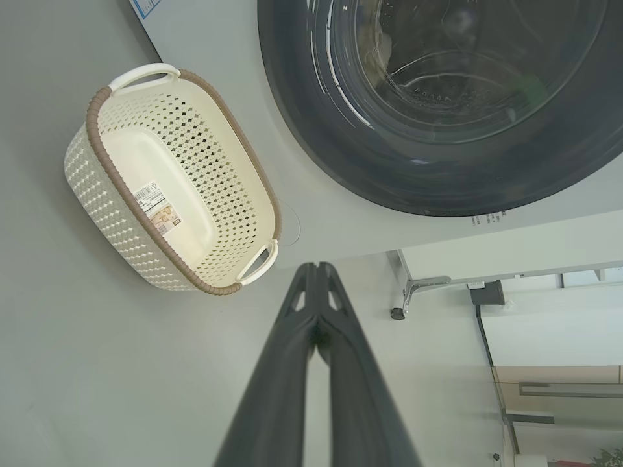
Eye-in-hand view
distance camera to the spot at pixel (409, 366) (millimetres): 1263
the spot at pixel (74, 375) to the spot at pixel (409, 366) dist (millimetres): 1180
depth of the spot at pixel (154, 391) (millimetres): 435
the spot at pixel (244, 24) camera range (millimetres): 425
dist the spot at pixel (6, 144) to the spot at pixel (115, 34) (millimetres): 258
